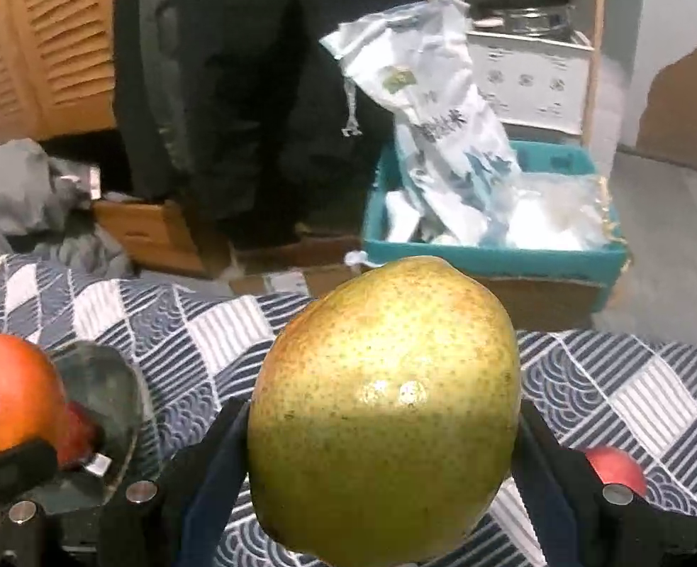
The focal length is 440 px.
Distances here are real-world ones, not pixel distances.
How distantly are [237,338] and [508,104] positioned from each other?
1.911 feet

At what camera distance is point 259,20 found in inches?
20.04

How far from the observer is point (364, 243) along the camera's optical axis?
1.801 ft

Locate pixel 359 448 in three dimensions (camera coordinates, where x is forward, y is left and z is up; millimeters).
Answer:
(79, -2, -31)

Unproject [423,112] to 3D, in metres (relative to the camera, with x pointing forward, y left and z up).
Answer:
(0.530, -0.094, 0.221)

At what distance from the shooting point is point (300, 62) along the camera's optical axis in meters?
0.59

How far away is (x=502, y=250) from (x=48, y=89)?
3.280 feet

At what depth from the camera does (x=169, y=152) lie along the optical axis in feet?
2.26

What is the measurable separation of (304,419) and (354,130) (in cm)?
52.4

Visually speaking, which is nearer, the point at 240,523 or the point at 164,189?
the point at 240,523

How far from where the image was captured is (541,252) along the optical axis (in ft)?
1.63

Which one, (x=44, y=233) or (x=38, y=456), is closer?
(x=38, y=456)

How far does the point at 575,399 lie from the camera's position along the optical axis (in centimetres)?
33.6

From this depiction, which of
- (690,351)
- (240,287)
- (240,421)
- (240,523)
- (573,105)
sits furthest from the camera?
(240,287)

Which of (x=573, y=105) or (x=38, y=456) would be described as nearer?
(x=38, y=456)

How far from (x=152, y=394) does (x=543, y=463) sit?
0.41m

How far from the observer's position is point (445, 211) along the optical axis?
0.58 metres

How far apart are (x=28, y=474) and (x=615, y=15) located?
1.17 m

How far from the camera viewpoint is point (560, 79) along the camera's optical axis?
609mm

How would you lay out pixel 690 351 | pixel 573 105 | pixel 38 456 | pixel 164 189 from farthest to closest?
pixel 164 189
pixel 573 105
pixel 690 351
pixel 38 456

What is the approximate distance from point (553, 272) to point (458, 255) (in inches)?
5.03

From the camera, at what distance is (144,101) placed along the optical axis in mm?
632

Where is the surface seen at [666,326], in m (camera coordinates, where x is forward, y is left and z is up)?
(0.814, -0.730, -0.095)
